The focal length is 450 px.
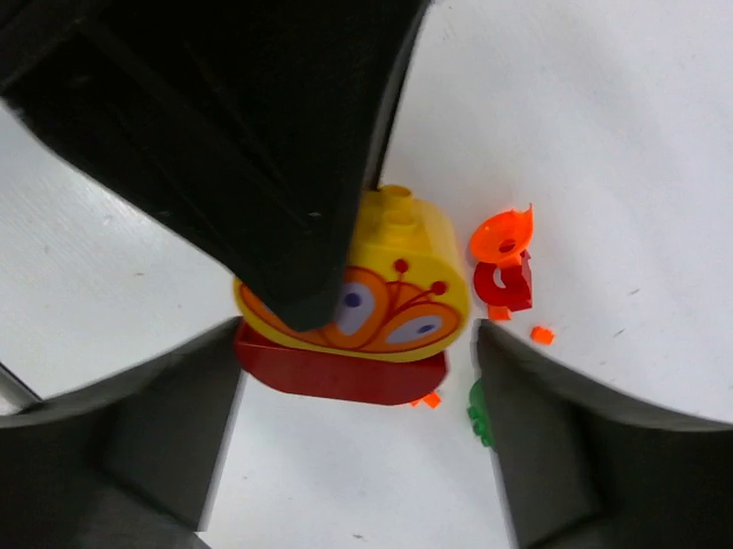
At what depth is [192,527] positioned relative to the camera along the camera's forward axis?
4.11 inches

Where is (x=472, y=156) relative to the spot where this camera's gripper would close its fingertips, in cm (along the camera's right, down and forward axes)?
(7.6, -10.4, 18.0)

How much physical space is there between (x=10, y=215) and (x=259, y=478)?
0.831ft

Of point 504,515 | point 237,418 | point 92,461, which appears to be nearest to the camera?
point 92,461

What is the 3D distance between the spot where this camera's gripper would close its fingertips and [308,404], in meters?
0.217

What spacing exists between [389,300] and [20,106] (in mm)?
82

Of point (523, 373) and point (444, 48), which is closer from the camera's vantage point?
point (523, 373)

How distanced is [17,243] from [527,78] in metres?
0.367

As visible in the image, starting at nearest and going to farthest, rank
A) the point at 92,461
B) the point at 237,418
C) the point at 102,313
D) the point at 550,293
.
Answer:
the point at 92,461, the point at 102,313, the point at 237,418, the point at 550,293

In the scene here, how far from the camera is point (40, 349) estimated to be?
30.5cm

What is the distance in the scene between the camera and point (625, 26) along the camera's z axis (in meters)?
0.330

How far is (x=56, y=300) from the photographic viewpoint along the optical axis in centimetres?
30.1

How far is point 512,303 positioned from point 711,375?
23.7 centimetres

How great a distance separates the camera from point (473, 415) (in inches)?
14.25

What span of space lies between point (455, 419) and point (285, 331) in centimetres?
27.8

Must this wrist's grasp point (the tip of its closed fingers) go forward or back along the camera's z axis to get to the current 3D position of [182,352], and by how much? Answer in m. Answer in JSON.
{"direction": "back", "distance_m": 0.039}

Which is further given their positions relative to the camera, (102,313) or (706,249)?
(706,249)

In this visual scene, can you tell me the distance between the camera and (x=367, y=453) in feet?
1.185

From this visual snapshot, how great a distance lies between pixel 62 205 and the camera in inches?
11.43

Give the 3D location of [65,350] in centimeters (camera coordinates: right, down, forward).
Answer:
(-21.4, 5.4, 30.8)

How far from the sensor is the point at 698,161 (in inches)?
14.21

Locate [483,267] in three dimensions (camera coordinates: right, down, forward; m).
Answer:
(0.081, -0.004, 0.336)

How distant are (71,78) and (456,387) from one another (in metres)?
0.337

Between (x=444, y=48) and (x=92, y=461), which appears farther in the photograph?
(x=444, y=48)

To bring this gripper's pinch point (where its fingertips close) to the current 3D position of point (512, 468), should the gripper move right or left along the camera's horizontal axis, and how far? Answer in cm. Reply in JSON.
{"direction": "right", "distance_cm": 3.7}

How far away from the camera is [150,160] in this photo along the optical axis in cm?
8.6

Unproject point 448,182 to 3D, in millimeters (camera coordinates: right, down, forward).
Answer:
(53, -66, 330)
